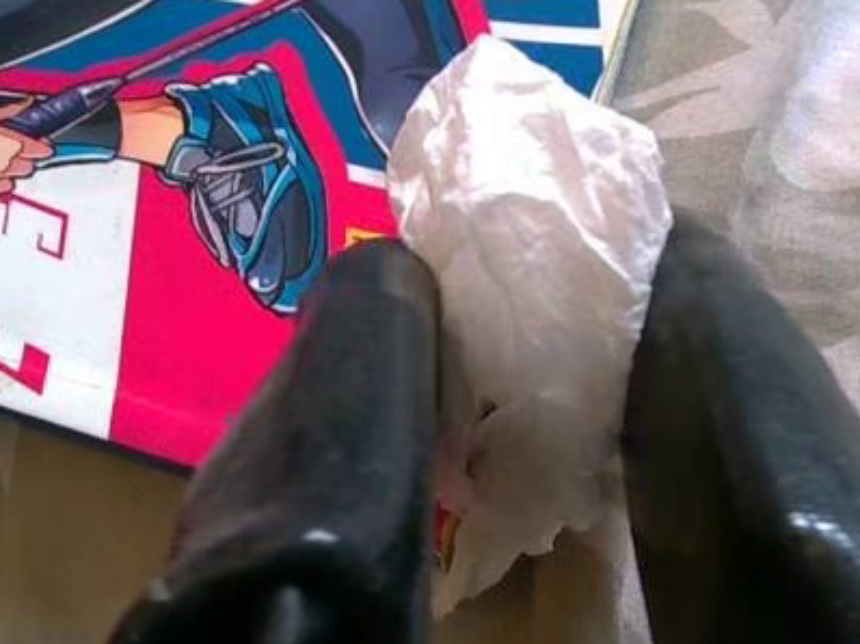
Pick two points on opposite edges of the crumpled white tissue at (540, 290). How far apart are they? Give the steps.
Real span ≈ 5.5 cm
Opposite edges: (513, 49), (568, 528)
Span in the image = √((568 - 513)² + (528 - 49)²) = 482 px
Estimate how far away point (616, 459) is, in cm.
9.0
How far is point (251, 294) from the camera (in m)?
0.119
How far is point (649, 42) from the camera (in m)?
0.123
